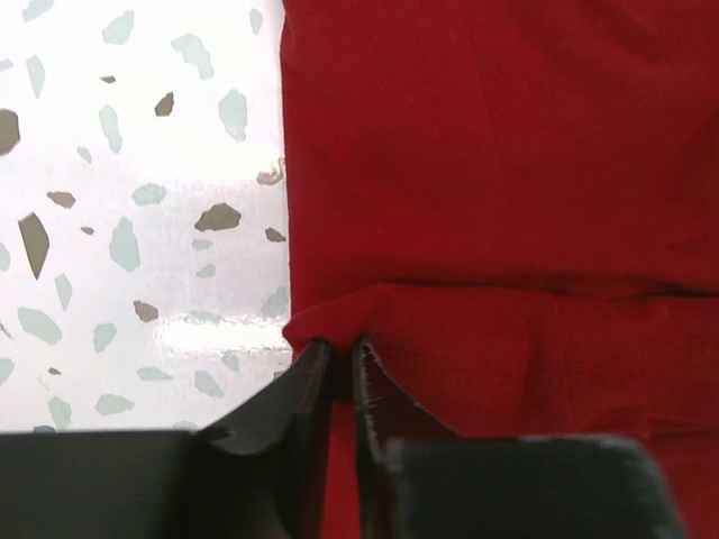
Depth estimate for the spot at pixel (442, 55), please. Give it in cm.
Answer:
15.0
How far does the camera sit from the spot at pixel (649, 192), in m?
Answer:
0.159
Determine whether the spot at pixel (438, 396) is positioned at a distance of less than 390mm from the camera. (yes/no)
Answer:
Yes
